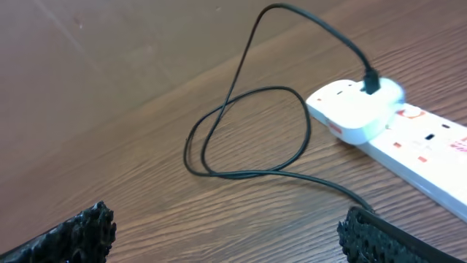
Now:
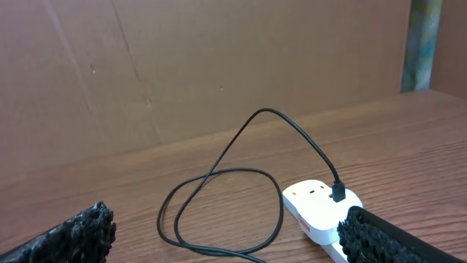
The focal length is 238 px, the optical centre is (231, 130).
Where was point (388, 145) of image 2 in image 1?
[430, 20]
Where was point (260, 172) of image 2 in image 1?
[280, 87]
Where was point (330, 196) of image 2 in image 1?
[362, 89]
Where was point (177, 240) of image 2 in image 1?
[207, 172]
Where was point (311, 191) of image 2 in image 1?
[339, 92]
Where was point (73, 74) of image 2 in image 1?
[60, 34]
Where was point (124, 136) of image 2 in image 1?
[135, 88]
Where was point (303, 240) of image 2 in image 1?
[336, 145]
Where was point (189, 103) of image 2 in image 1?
[188, 34]
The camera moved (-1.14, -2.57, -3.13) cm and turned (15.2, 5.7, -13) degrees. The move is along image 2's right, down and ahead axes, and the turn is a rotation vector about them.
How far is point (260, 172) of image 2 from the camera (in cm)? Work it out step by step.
In image 1: (280, 87)
Lens distortion: small
With the camera's turn undone = (280, 87) rotated by (-15.2, -5.7, 13) degrees = (257, 160)
Shift in y = 160 - 172 = -12 px
Pixels from centre = 160 - 130 = 30 px
Depth = (focal length * move down - pixels from centre * move ahead) / shift = (238 * (-2.57) - 30 * (-3.13)) / (-12) = (-611.66 - (-93.9)) / (-12) = -517.76 / (-12) = 43.1 cm
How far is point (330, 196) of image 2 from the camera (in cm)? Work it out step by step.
In image 1: (362, 89)
Lens distortion: small
With the camera's turn undone = (362, 89) rotated by (-15.2, -5.7, 13) degrees = (332, 179)
Shift in y = 179 - 196 = -17 px
Pixels from centre = 179 - 130 = 49 px
Depth = (focal length * move down - pixels from centre * move ahead) / shift = (238 * (-2.57) - 49 * (-3.13)) / (-17) = (-611.66 - (-153.37)) / (-17) = -458.29 / (-17) = 27.0 cm
